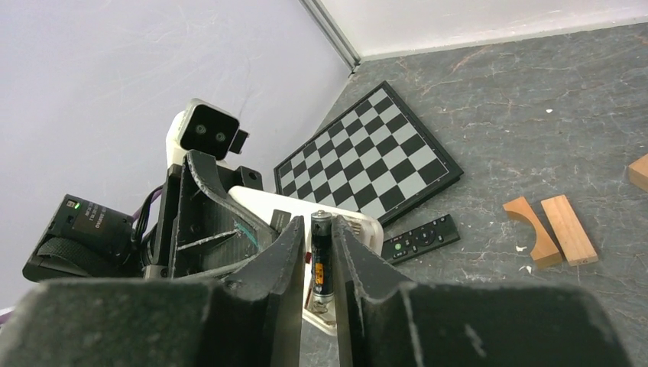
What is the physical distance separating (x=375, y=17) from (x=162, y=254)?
27.18 inches

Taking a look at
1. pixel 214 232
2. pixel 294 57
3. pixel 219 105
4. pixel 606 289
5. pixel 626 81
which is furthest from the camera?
pixel 294 57

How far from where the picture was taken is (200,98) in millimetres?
684

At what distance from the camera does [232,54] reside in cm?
70.7

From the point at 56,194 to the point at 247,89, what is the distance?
0.413 meters

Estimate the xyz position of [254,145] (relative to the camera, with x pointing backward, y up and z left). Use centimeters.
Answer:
(-77.8, 9.2, 16.1)

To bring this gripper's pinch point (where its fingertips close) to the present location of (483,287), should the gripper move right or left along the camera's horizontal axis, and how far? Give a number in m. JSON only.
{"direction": "right", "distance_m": 0.018}

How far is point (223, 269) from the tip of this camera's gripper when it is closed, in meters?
0.076

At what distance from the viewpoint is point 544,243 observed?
1.103 ft

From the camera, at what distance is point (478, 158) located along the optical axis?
0.468 m

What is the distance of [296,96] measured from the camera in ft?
2.696

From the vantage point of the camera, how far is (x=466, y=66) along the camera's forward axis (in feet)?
1.929

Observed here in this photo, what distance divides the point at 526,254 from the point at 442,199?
0.132 m

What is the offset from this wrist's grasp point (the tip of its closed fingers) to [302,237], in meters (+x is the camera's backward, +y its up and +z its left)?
(0.035, -0.002, 0.005)

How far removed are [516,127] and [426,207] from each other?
0.549ft

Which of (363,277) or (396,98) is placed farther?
(396,98)

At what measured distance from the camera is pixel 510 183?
420mm

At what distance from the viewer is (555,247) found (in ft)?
1.078

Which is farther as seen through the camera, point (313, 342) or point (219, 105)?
point (219, 105)

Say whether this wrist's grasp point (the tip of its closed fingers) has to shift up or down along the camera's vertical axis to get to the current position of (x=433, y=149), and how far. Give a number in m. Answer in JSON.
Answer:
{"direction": "up", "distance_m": 0.070}

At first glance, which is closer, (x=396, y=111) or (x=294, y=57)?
(x=396, y=111)

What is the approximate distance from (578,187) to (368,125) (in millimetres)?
351

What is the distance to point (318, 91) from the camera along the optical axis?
0.859 meters

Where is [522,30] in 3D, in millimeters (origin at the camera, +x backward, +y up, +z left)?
(-549, 259, -336)

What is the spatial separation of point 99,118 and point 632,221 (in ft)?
2.513

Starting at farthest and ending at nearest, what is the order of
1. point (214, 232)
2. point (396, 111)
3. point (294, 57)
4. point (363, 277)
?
point (294, 57)
point (396, 111)
point (214, 232)
point (363, 277)

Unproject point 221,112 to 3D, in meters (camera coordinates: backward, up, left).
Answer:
(-0.275, 0.060, 0.084)
